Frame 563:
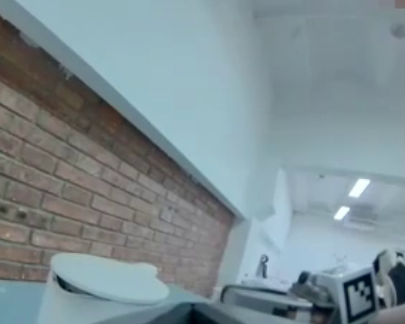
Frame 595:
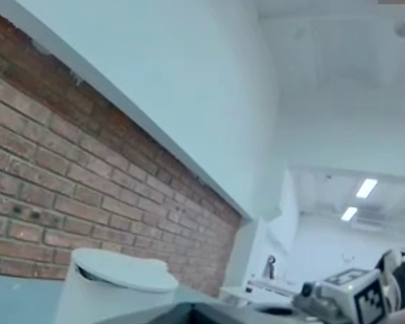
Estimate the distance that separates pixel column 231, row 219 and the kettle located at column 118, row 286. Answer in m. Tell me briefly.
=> Roughly 1.80 meters.
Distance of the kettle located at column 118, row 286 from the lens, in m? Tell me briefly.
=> Somewhere near 0.18 meters.
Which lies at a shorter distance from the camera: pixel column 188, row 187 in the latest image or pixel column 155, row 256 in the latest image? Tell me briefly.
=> Pixel column 155, row 256 in the latest image, by the look of it.
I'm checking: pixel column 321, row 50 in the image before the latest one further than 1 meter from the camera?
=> Yep
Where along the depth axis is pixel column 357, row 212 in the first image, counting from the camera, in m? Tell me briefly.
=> It's 4.93 meters away.
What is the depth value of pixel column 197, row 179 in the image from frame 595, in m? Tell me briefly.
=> Depth: 1.33 meters.
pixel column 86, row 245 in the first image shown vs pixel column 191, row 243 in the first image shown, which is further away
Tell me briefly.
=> That would be pixel column 191, row 243 in the first image shown.
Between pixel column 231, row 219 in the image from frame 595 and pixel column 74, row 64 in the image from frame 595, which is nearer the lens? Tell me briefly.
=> Pixel column 74, row 64 in the image from frame 595 is the nearer one.
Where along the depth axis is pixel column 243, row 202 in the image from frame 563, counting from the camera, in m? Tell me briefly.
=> About 1.90 meters.
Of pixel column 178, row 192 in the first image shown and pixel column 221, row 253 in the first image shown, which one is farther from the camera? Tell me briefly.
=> pixel column 221, row 253 in the first image shown
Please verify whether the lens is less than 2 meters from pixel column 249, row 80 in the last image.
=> Yep
